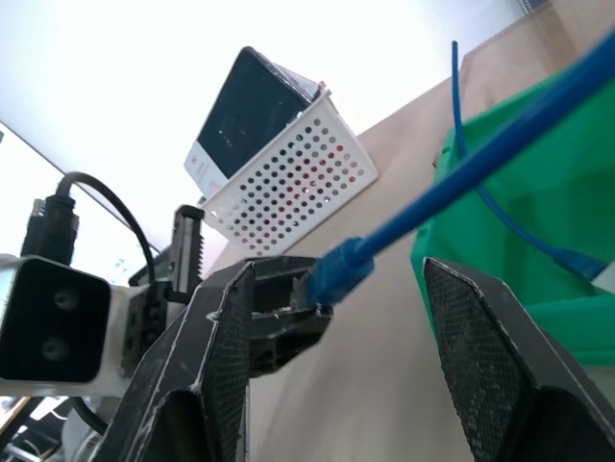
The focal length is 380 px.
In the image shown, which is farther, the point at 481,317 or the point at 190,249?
the point at 190,249

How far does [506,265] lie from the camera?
0.24 m

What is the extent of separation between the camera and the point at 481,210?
0.790 ft

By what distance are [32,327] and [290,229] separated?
16.60 inches

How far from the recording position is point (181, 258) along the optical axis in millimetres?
181

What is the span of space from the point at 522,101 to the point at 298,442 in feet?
0.94

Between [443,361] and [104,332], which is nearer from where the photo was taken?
[443,361]

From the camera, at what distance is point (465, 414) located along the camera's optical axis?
0.08 metres

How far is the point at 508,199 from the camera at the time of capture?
0.917 feet

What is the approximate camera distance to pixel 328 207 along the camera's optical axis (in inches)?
20.79

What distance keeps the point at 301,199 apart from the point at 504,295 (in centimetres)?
45.5

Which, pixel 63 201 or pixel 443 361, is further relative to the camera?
pixel 63 201

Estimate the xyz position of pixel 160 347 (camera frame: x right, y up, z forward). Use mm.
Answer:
(-25, -20, 66)

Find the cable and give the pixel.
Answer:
(460, 177)

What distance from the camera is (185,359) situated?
0.06m

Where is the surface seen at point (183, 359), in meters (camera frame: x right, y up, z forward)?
(-0.020, -0.021, 0.063)

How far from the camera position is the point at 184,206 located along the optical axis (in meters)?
0.19
